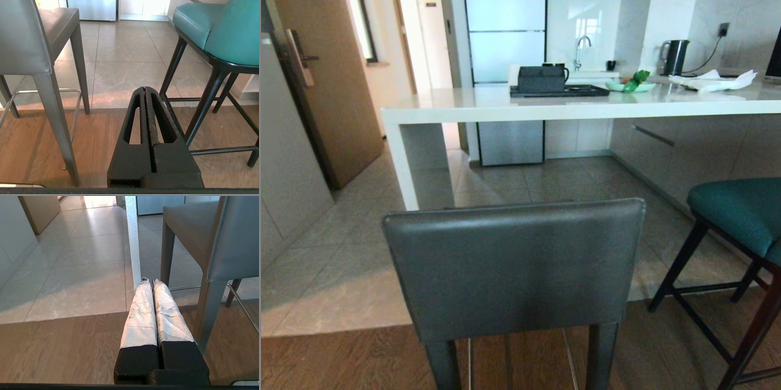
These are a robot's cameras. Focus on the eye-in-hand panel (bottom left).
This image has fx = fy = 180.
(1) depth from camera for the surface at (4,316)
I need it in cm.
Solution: 110.6 cm
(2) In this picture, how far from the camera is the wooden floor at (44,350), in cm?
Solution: 89.7 cm
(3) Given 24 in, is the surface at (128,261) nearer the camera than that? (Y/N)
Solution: N
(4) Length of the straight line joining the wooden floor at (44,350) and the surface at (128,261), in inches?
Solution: 35.8 in
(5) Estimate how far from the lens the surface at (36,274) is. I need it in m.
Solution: 1.456 m
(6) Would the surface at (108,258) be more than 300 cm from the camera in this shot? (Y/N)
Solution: N
